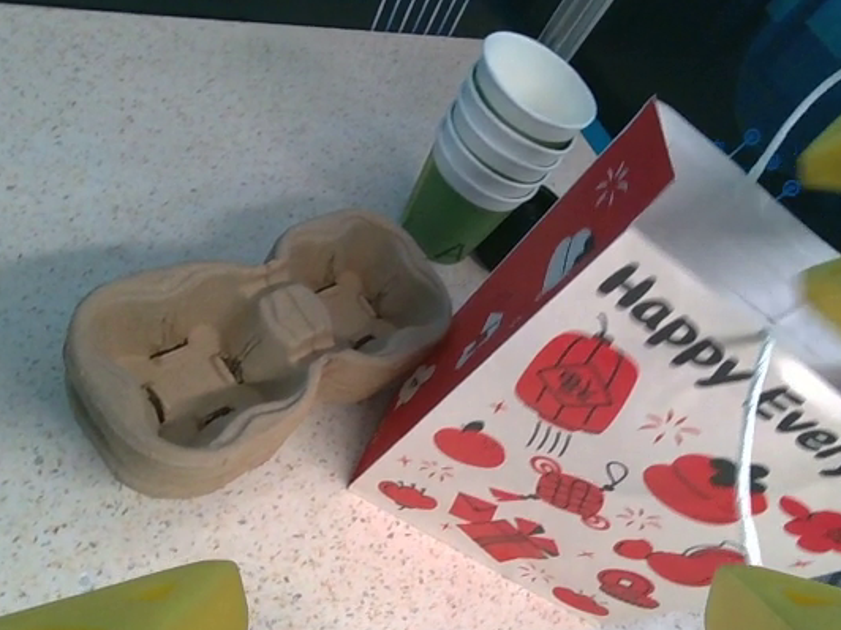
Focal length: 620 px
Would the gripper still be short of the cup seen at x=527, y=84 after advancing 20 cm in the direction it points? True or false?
true

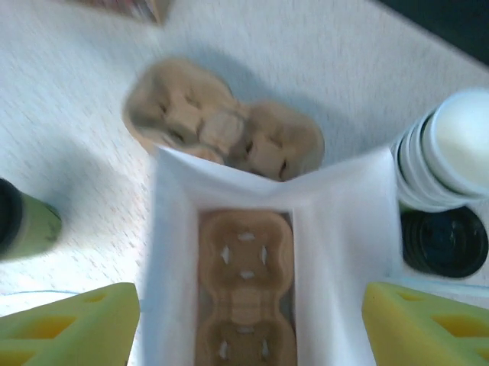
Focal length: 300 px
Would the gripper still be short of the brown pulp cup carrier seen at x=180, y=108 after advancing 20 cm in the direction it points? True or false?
true

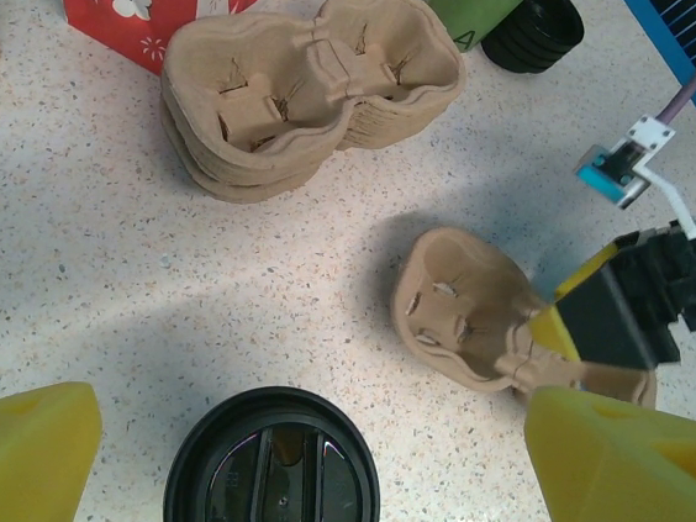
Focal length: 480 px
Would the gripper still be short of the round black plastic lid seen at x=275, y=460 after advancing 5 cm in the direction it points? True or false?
true

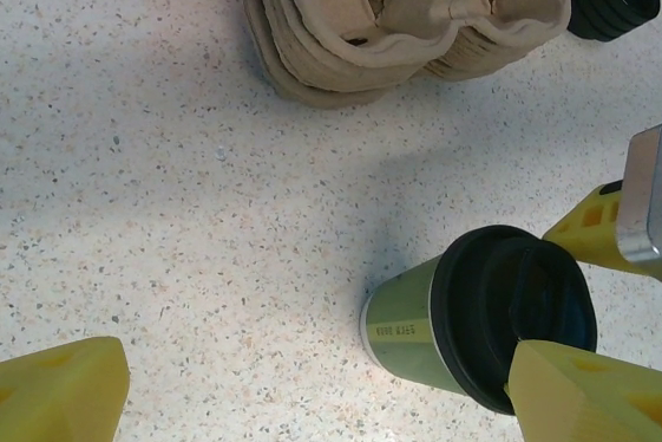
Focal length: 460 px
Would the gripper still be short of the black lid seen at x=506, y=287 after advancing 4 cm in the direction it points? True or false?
true

